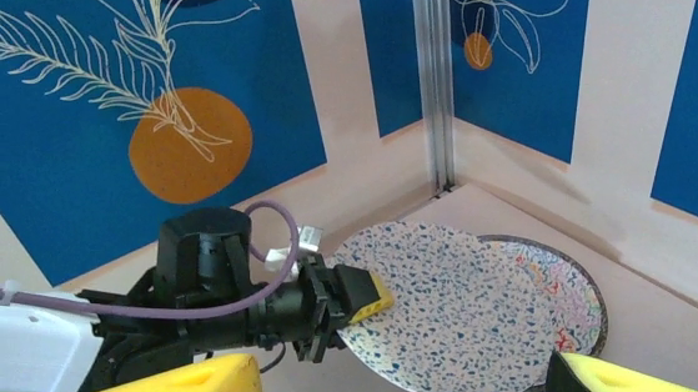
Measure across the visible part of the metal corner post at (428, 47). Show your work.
Physical span ≈ 5.4 cm
Edges: (417, 49), (449, 46)
Span in pixels = √((449 − 417)² + (49 − 46)²) = 32 px
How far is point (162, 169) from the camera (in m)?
0.643
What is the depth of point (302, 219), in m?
0.824
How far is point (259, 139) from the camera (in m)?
0.713
